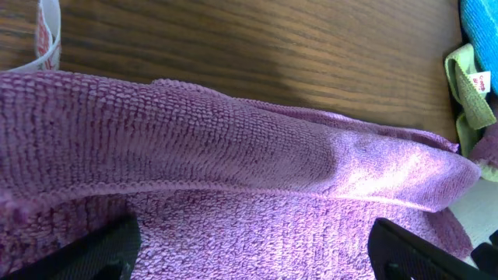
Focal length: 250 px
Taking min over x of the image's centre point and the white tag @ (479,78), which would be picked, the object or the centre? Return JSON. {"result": "the centre"}
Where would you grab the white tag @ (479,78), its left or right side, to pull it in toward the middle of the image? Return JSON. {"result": "left"}
